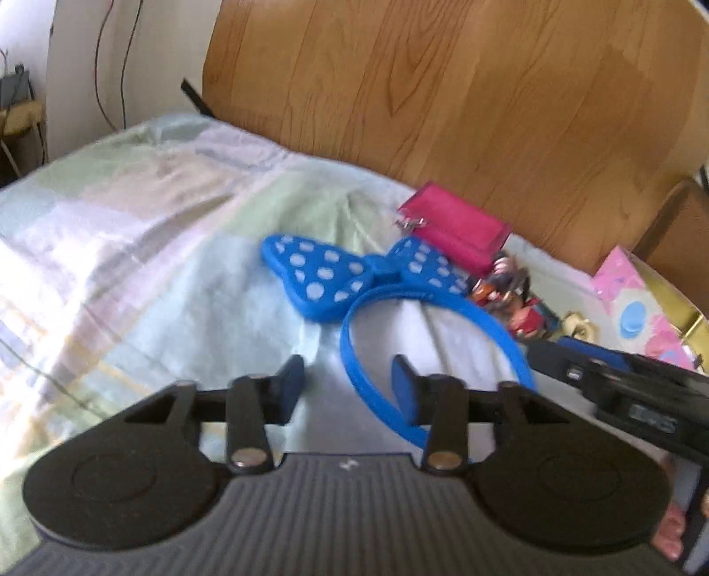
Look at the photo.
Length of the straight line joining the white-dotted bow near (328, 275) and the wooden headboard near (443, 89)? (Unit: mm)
295 millimeters
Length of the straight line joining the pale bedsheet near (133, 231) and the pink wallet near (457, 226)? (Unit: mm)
268 millimeters
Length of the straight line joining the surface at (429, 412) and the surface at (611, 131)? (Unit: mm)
459 millimeters
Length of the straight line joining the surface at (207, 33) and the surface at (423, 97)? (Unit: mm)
328 millimeters
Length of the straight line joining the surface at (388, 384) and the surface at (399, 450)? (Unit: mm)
41 millimeters
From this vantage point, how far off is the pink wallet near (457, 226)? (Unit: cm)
28.1 centimeters
